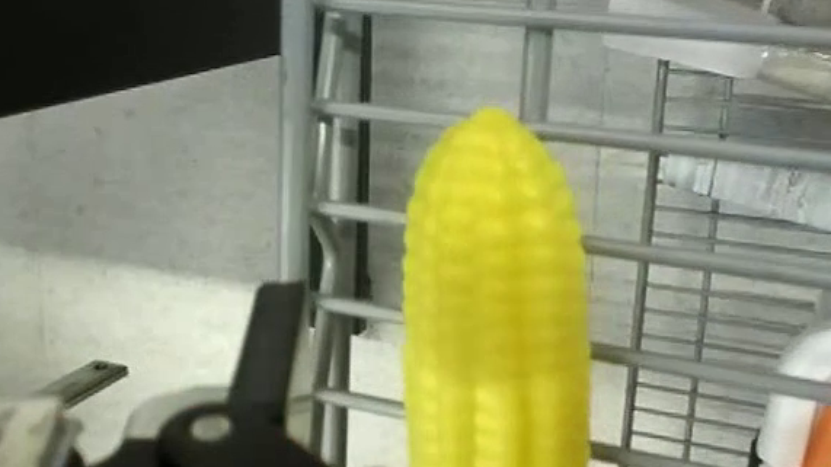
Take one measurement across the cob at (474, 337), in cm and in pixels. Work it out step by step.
Physical size ~ 3.1 cm
Endpoints: (405, 337), (588, 337)
Size in pixels = 588 - 405 = 183 px
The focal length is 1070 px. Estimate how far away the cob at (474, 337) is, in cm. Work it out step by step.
Depth = focal length * physical size / size in pixels = 1070 * 3.1 / 183 = 18.1 cm
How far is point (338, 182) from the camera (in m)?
0.226
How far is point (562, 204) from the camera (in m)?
0.177
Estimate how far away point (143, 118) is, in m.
1.052
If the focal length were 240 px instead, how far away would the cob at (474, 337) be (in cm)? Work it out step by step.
Depth = focal length * physical size / size in pixels = 240 * 3.1 / 183 = 4.1 cm
